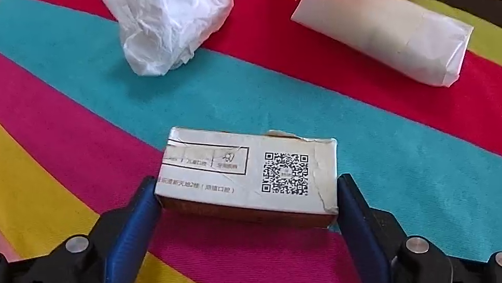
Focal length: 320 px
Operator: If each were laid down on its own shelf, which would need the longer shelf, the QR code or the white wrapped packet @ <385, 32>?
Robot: the white wrapped packet
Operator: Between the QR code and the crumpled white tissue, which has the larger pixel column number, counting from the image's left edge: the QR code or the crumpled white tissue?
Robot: the QR code
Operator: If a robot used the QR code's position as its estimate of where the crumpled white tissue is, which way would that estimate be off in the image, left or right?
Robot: right
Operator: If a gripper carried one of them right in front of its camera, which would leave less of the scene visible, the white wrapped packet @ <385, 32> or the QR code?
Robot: the white wrapped packet
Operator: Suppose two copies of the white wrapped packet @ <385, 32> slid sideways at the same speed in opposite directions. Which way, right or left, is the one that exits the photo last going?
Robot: left
